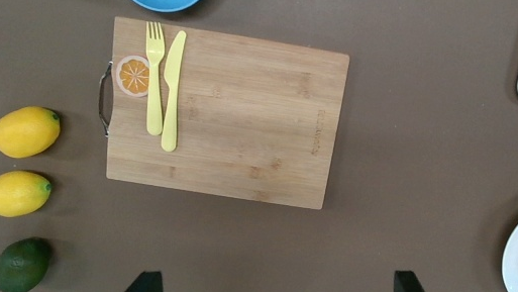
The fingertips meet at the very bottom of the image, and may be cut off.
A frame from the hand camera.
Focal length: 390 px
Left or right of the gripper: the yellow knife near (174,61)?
left

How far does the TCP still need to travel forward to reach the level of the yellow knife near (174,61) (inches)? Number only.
15.5

